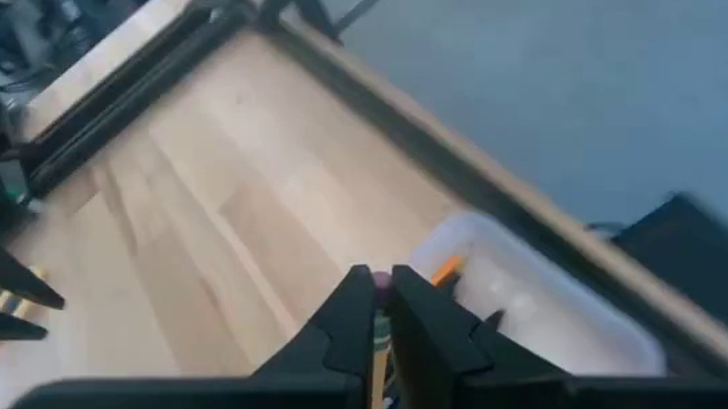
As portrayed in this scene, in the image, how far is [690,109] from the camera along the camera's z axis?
121.4 cm

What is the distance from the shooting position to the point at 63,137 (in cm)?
46.7

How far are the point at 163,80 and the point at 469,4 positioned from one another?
4.715 ft

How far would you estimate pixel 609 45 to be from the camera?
137.9 cm

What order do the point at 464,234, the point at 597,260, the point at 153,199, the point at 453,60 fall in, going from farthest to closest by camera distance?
the point at 453,60 → the point at 153,199 → the point at 464,234 → the point at 597,260

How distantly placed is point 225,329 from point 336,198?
5.18 inches

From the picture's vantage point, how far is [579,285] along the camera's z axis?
0.846 ft

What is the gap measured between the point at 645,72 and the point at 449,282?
133.5 cm

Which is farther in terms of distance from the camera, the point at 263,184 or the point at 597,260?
the point at 263,184

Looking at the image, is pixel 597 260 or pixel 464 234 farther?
pixel 464 234

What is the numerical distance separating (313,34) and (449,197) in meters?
0.218

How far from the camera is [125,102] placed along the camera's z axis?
462 mm

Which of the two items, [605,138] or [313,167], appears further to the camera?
[605,138]

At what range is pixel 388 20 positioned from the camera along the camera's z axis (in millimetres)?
1728

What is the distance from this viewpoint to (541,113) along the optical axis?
1339mm

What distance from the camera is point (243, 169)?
390 millimetres

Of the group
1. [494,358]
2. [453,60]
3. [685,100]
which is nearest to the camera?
[494,358]

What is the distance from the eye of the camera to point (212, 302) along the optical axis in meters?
0.337

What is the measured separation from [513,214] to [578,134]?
1.126 metres

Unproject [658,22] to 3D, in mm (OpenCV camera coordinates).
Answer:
(886, -549, 1368)

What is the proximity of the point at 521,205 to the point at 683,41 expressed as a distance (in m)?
1.399

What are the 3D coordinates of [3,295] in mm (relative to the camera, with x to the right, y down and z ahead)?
(-342, 87, 392)

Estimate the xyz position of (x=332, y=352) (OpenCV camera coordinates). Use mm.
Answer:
(-5, 22, 63)
